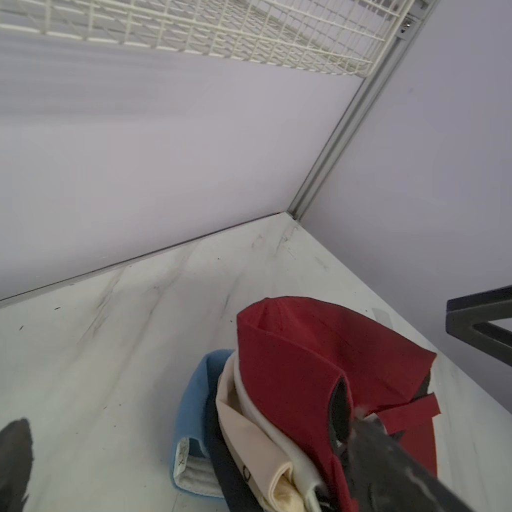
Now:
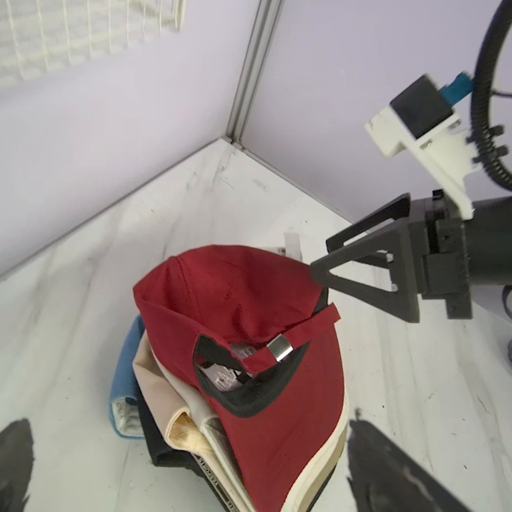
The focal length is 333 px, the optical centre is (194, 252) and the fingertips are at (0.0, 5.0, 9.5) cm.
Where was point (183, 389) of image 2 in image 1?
[283, 441]
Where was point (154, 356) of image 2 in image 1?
[243, 396]
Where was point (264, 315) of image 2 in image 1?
[355, 388]
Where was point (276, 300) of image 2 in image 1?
[370, 374]
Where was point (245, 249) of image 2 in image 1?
[343, 310]
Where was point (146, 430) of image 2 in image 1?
[224, 483]
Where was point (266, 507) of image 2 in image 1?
out of view
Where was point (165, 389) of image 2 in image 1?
[260, 437]
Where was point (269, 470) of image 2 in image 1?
out of view
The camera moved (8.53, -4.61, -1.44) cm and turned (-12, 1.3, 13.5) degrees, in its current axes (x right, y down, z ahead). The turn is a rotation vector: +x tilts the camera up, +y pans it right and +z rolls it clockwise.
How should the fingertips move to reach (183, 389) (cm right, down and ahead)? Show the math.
Match in image 1: (283, 441)
Lens distortion: small
Corrected for the turn = (283, 441) rotated by (12, -1.3, -13.5) degrees = (298, 335)
Shift in x = 298 − 183 = 115 px
Pixels from centre = 298 − 194 = 104 px
Depth = (focal length × move right − pixels from centre × move ahead) / shift = (333 × 8.53 − 104 × (-1.44)) / 115 = (2840.49 − (-149.76)) / 115 = 2990.25 / 115 = 26.0 cm
Right of the camera ≈ -0.9 cm
Down from the camera ≈ 10.0 cm
Offset = (right, down, depth) − fingertips = (-0.9, 10.0, 26.0) − (0.0, 5.0, 9.5) = (-0.9, 5.0, 16.5) cm
Between the fingers? no
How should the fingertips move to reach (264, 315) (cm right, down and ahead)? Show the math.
Match in image 1: (355, 388)
Lens distortion: small
Corrected for the turn = (355, 388) rotated by (12, -1.3, -13.5) degrees = (356, 275)
Shift in x = 356 − 264 = 92 px
Pixels from centre = 356 − 194 = 162 px
Depth = (focal length × move right − pixels from centre × move ahead) / shift = (333 × 8.53 − 162 × (-1.44)) / 92 = (2840.49 − (-233.28)) / 92 = 3073.77 / 92 = 33.4 cm
Right of the camera ≈ 7.1 cm
Down from the camera ≈ 5.9 cm
Offset = (right, down, depth) − fingertips = (7.1, 5.9, 33.4) − (0.0, 5.0, 9.5) = (7.1, 0.9, 23.9) cm
Between the fingers? no
